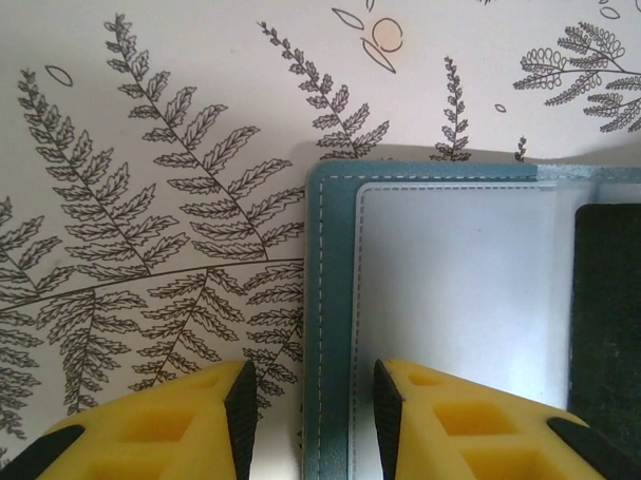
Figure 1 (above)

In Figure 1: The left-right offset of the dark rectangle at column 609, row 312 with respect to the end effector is 7.4 cm to the right.
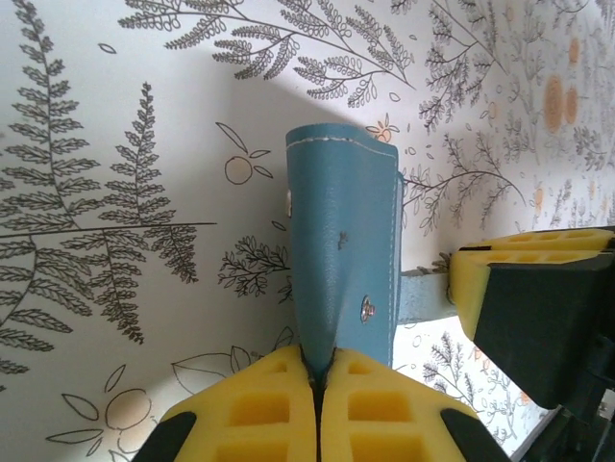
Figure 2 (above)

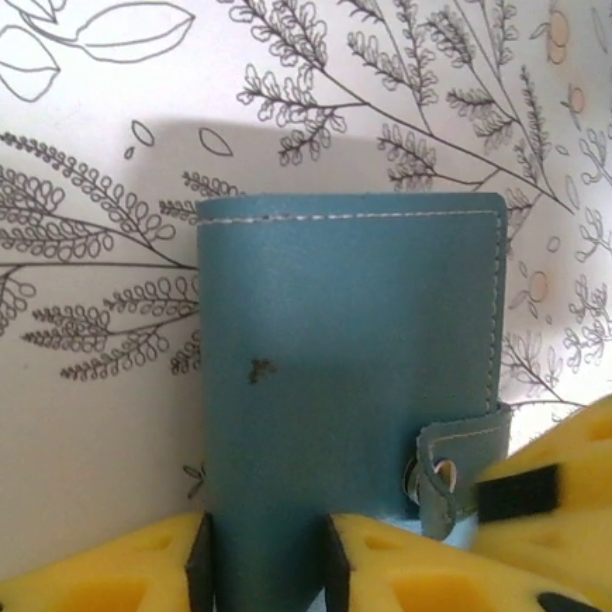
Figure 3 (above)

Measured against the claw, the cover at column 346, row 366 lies right.
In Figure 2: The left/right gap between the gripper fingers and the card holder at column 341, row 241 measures 0.5 cm to the right.
